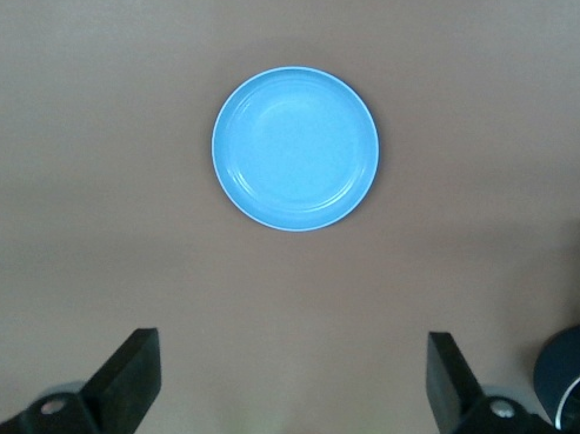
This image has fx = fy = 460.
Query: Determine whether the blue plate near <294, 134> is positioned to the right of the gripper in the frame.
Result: No
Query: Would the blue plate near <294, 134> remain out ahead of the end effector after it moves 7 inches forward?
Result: Yes
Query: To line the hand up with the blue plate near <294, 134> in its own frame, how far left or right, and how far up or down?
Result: Left by 1.0 inches; up by 2.6 inches
